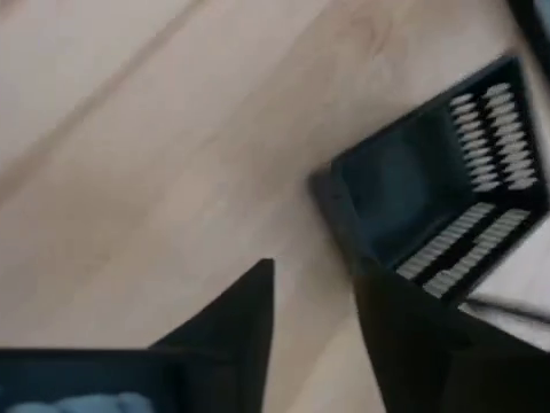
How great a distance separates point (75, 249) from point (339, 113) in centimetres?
17.0

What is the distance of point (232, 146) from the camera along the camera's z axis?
203 millimetres

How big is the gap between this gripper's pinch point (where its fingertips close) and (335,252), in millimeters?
131

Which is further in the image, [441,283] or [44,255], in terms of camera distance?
[441,283]

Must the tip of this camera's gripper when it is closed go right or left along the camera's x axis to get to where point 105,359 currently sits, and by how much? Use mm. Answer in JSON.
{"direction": "left", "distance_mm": 28}

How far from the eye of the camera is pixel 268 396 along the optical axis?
215mm

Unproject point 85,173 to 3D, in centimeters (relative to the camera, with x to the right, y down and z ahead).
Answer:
(-8.6, -1.5, 16.8)

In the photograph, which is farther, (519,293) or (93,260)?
(519,293)

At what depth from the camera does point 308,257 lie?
227 millimetres

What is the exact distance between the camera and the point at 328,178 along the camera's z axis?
0.229 metres

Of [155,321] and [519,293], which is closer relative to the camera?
[155,321]

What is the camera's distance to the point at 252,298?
0.077m

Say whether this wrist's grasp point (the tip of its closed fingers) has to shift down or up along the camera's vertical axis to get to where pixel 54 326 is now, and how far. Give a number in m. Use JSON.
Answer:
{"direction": "down", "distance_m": 0.033}

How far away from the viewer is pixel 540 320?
1.171 ft

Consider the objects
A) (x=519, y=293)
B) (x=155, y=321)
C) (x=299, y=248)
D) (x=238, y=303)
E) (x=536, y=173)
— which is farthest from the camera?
(x=519, y=293)

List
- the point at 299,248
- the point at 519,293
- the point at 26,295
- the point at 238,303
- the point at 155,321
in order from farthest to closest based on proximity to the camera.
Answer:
the point at 519,293, the point at 299,248, the point at 155,321, the point at 26,295, the point at 238,303

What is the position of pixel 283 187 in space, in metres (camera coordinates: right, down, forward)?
(0.005, -0.011, 0.219)

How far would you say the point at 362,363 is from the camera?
0.249 metres

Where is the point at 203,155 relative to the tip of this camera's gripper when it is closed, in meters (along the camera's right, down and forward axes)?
(-0.049, -0.046, 0.086)

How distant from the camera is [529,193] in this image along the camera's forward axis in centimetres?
27.1

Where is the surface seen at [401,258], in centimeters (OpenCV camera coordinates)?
(8.7, 3.6, 25.2)

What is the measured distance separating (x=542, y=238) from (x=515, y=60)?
7.80 inches

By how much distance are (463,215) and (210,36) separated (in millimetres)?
215

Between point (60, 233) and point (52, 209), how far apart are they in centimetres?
1.1

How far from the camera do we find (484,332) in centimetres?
6.3

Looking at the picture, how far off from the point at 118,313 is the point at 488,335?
0.161 m

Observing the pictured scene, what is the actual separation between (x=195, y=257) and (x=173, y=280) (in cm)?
1.6
